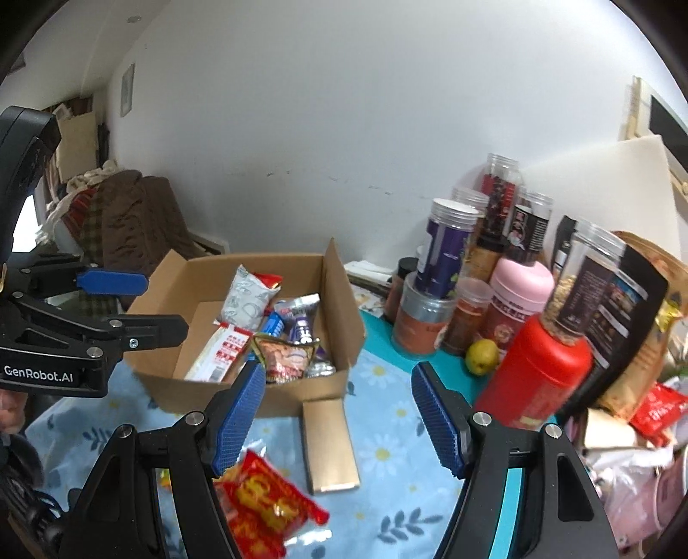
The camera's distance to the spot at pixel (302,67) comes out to 453 millimetres.
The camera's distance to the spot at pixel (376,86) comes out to 405 millimetres.
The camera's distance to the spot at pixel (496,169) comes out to 337 millimetres.
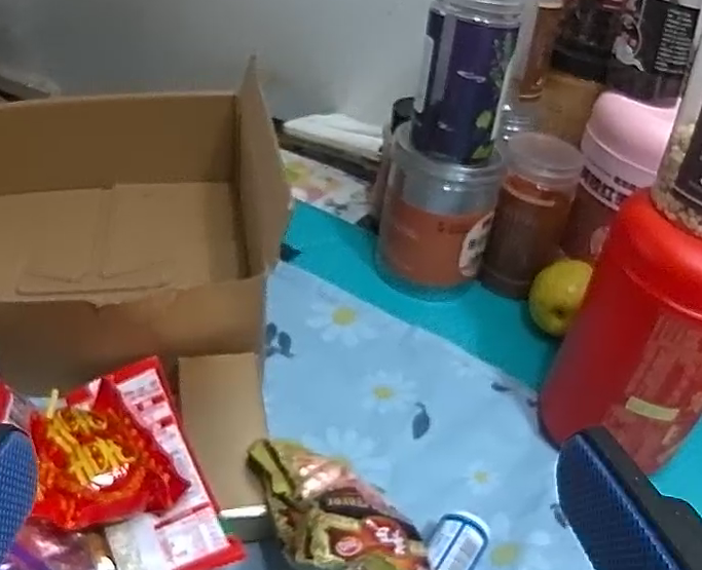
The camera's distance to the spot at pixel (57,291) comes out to 413 millimetres.
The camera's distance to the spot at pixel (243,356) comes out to 345 millimetres.
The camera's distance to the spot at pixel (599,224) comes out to 432 millimetres.
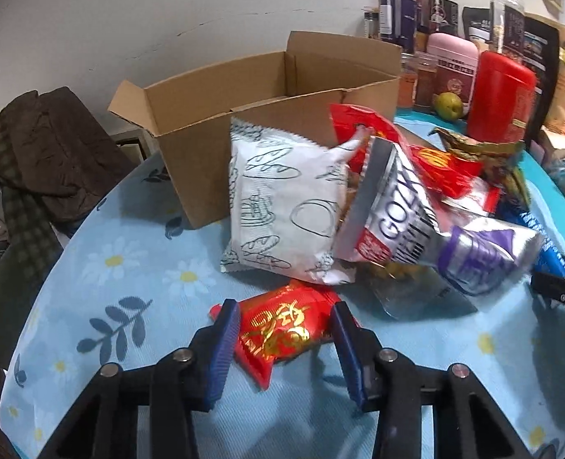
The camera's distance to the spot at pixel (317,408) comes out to 102 millimetres.
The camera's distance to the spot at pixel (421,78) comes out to 335 millimetres.
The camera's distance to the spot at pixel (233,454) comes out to 85 millimetres.
